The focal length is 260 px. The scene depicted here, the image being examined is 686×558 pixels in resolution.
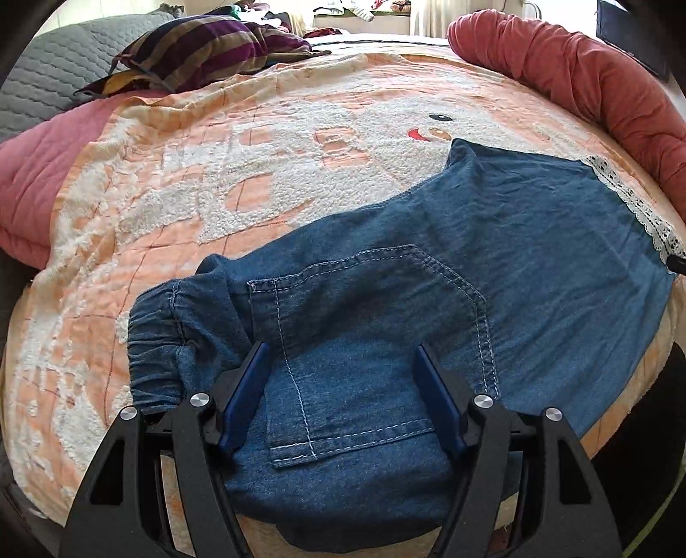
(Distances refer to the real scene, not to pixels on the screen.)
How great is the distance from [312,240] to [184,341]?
87 millimetres

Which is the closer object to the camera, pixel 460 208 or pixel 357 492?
pixel 357 492

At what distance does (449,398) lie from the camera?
3.01 inches

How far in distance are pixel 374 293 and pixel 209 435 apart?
0.096m

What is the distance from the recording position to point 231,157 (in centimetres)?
25.8

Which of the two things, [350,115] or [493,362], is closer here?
[493,362]

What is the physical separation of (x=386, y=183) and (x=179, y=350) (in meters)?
0.190

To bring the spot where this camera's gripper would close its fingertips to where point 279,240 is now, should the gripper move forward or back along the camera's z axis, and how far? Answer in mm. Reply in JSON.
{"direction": "forward", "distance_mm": 20}

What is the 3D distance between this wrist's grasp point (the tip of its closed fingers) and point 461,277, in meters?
0.076

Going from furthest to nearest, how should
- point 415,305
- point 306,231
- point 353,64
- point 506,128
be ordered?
point 353,64, point 506,128, point 306,231, point 415,305

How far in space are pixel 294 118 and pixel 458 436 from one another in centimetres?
37.5

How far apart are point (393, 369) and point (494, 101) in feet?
1.772

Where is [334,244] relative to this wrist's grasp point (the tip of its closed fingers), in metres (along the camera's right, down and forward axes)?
(-0.003, -0.056, 0.014)

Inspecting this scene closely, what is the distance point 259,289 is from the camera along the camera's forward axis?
0.125 m

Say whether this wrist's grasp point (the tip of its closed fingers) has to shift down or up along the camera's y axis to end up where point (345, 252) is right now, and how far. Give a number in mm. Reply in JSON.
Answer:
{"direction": "up", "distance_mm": 51}

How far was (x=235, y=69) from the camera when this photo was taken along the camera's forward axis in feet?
1.440

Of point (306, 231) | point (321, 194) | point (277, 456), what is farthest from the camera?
point (321, 194)

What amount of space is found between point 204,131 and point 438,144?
335mm

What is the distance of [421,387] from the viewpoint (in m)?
0.098

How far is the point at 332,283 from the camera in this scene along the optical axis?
0.127 metres

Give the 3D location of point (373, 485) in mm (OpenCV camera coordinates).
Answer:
(12, 75, 77)

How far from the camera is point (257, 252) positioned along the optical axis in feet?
0.479

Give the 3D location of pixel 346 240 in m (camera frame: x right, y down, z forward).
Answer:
(0.003, -0.024, 0.146)

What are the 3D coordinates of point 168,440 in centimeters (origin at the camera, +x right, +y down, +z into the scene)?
(-5.4, 4.9, 5.8)

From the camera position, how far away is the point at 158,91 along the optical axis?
0.352 metres

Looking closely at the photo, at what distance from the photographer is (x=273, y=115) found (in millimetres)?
321

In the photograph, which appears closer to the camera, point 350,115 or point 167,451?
point 167,451
